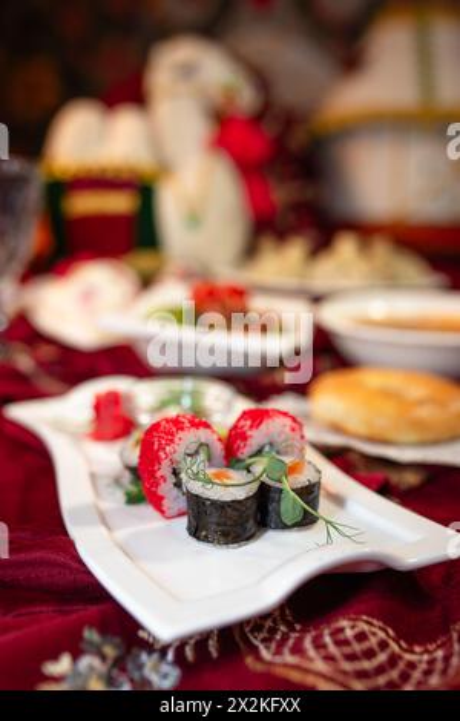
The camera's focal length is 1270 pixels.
Determine the length of the blurred dish of food located at (335, 264). I need it in feet. Answer in a sentence.
It comes to about 0.8 feet.
hey which is further back, the white ceramic plate located at (313, 286) or the white serving bowl located at (216, 341)
Answer in a sentence.
I think the white ceramic plate.
How far is the white serving bowl located at (216, 341) away from the white ceramic plate located at (313, 286)? I need it in feet. Tell me briefly.
About 0.8 feet apart.
I'd like the real length of the white ceramic plate located at (313, 286), please. I need it in feet. Tell me briefly.
Somewhere around 0.8 feet.
how far the blurred white figurine located at (190, 152) from the blurred dish of food located at (335, 264)
I need it in feet. Tell me briefly.
Roughly 1.0 feet.
Compute the real length of the blurred white figurine. I need it in feet. Tell me briefly.
Roughly 0.9 feet at its longest.
Looking at this picture, how long is the white serving bowl located at (216, 341)? I need it in feet. Answer in a sentence.
That's around 0.6 feet.
Out of the blurred white figurine and the blurred dish of food located at (335, 264), which one is the farther away? Answer in a sentence.
The blurred white figurine, it's more distant.
